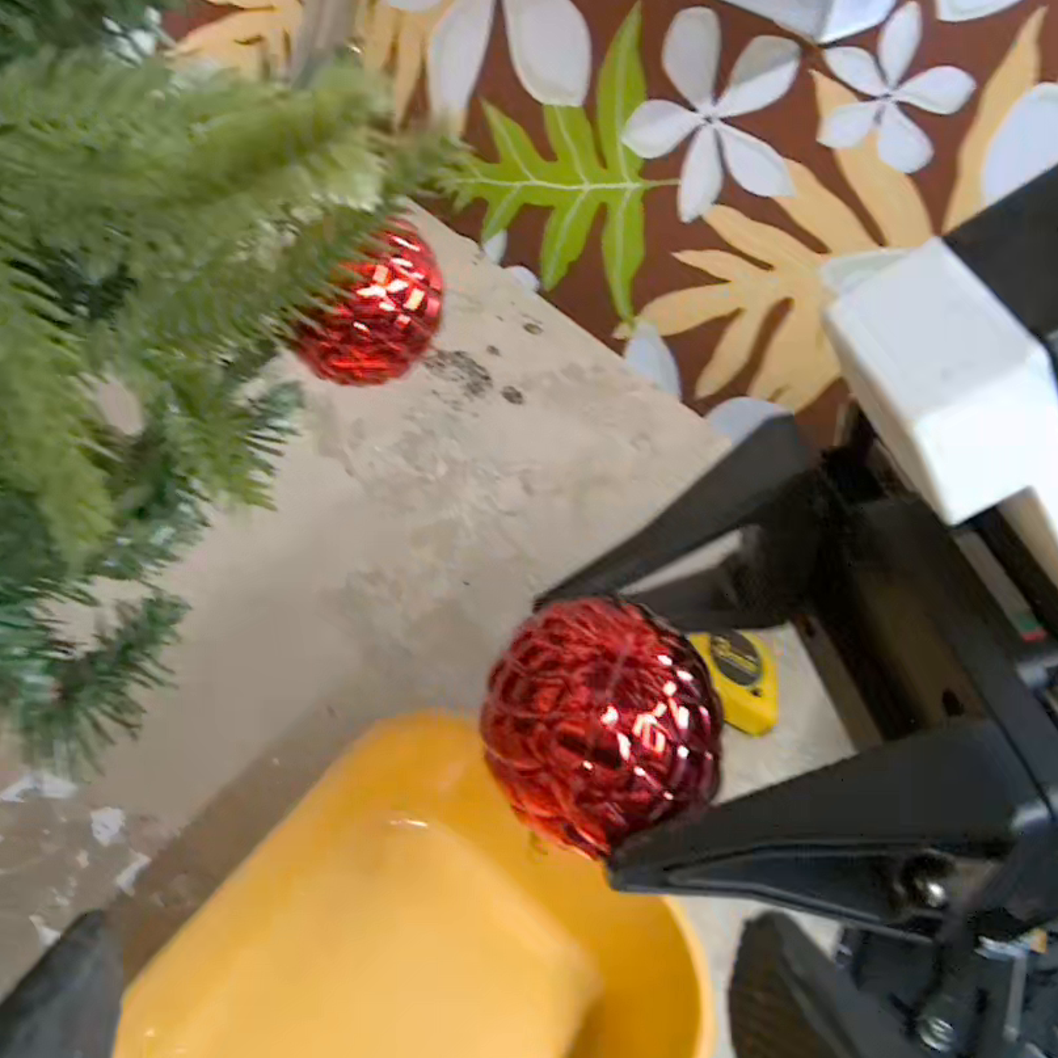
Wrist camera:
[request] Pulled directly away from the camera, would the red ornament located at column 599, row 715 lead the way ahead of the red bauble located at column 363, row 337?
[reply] no
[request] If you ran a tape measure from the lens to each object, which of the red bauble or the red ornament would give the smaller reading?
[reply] the red ornament
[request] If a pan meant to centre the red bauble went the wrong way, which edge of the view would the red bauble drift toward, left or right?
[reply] left
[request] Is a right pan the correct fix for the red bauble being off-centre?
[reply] no
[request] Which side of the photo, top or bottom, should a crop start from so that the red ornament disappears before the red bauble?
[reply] bottom
